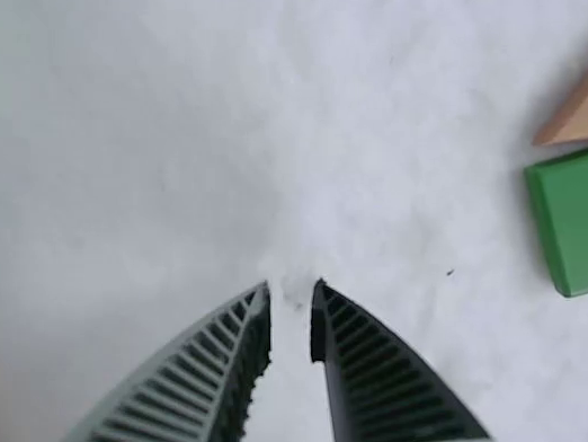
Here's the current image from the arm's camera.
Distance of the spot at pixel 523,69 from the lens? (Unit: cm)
Roughly 12.4cm.
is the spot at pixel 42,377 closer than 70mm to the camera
Nope.
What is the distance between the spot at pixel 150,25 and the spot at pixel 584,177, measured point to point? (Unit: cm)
Roughly 11.3cm.
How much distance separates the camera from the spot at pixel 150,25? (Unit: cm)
Roughly 13.0cm.
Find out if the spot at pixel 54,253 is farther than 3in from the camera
Yep.
